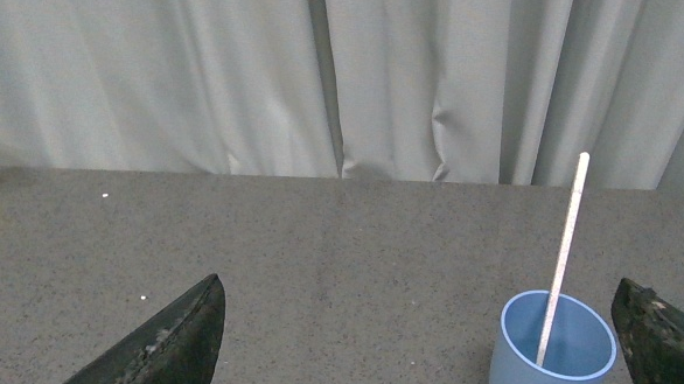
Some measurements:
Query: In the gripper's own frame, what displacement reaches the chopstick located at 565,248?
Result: Move 12.1 centimetres right, 11.5 centimetres down and 18.0 centimetres forward.
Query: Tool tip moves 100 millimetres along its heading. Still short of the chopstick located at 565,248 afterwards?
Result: yes
